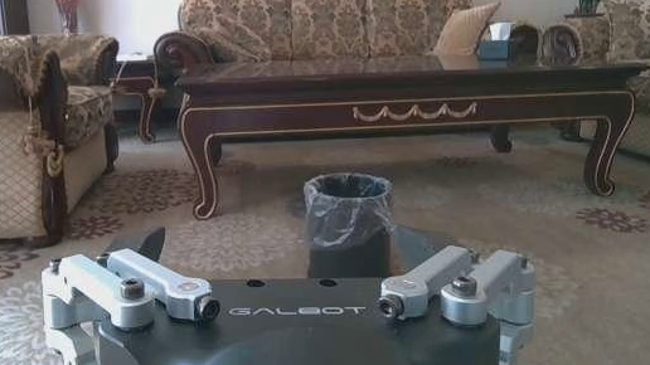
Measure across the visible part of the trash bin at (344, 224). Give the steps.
True size ≈ 21.3 cm
Opposite edges: (306, 226), (392, 223)
Apparent size = √((392 - 306)² + (226 - 223)²) = 86 px
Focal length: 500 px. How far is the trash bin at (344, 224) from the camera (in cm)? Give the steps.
Distance from the camera = focal length × true size / apparent size = 500 × 21.3 / 86 = 123.8 cm
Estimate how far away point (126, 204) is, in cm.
196.6
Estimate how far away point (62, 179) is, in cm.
164.5
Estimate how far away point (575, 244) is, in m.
1.49
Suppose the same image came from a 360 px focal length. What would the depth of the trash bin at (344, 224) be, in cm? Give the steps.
Distance from the camera = focal length × true size / apparent size = 360 × 21.3 / 86 = 89.2 cm
